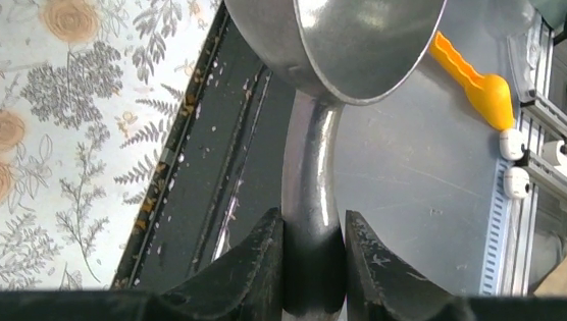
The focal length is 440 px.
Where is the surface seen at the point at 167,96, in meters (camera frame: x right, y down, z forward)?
(-0.105, -0.059, 0.414)

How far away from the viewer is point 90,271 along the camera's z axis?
1.200 feet

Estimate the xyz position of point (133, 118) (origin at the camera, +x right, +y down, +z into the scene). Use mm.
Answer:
(-131, -37, 396)

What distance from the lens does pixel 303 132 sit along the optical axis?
0.12m

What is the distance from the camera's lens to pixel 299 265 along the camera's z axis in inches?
4.96

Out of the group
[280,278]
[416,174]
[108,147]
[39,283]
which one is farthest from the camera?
[416,174]

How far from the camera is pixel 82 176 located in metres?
0.37

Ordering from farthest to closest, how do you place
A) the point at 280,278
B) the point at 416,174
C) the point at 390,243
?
the point at 416,174 → the point at 390,243 → the point at 280,278

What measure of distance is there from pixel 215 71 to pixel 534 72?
596 millimetres

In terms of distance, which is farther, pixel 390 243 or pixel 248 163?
pixel 390 243

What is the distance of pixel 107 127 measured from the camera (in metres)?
0.39

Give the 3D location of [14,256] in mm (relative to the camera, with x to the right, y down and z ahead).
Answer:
(-199, 72, 342)

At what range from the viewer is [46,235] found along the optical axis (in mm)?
353

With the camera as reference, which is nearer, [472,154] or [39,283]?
[39,283]

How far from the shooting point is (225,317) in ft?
0.19

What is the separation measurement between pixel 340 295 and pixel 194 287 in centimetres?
5.8

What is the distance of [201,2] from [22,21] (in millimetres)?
155

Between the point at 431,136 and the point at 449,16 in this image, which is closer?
the point at 431,136

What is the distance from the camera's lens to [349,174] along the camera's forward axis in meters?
0.51

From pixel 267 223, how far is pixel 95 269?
291mm

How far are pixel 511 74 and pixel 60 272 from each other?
2.291 feet

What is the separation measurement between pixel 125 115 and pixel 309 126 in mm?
306

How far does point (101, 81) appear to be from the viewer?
1.269ft
